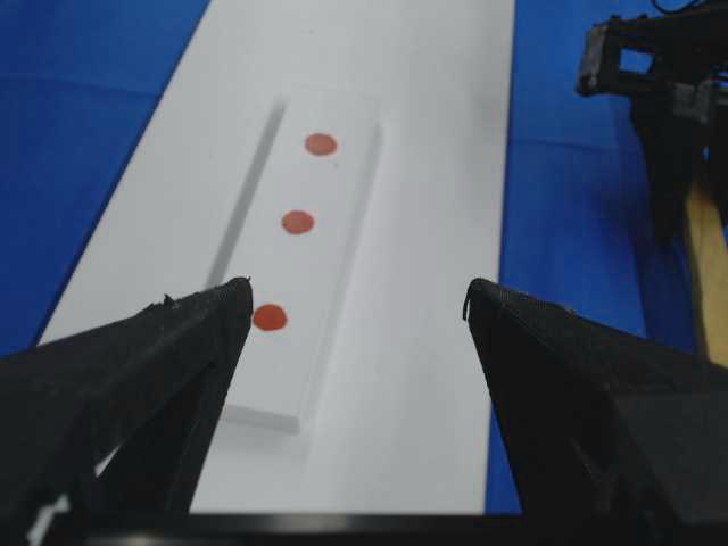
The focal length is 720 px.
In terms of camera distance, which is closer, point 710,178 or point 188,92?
point 710,178

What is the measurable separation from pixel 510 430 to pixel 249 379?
20.8cm

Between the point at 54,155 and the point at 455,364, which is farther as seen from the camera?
the point at 54,155

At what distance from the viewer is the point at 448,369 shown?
356 mm

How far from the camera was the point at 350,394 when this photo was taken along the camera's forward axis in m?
0.35

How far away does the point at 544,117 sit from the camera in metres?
0.47

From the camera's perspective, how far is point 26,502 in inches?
3.45

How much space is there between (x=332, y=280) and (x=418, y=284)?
1.97 inches

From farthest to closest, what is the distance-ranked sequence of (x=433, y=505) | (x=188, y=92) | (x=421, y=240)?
(x=188, y=92) > (x=421, y=240) > (x=433, y=505)

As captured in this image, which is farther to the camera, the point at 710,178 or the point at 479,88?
the point at 479,88

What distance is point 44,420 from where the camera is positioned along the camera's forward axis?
0.09 meters

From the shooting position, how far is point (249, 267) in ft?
1.20

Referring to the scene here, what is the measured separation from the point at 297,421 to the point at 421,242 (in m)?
0.13

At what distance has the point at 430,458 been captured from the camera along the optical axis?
32.8cm

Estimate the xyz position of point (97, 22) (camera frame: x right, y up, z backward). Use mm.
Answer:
(-182, 177, -516)

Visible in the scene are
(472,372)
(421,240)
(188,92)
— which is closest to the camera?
(472,372)

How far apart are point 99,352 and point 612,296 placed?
333 mm

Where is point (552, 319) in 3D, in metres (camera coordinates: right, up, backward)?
(0.035, -0.009, -0.128)

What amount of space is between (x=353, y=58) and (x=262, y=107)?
7.9 cm

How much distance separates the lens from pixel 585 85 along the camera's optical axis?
0.41 m

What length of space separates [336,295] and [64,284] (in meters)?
0.14

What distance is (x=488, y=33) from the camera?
1.709 ft

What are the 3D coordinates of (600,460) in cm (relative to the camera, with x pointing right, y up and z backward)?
(3.2, -2.5, -9.3)
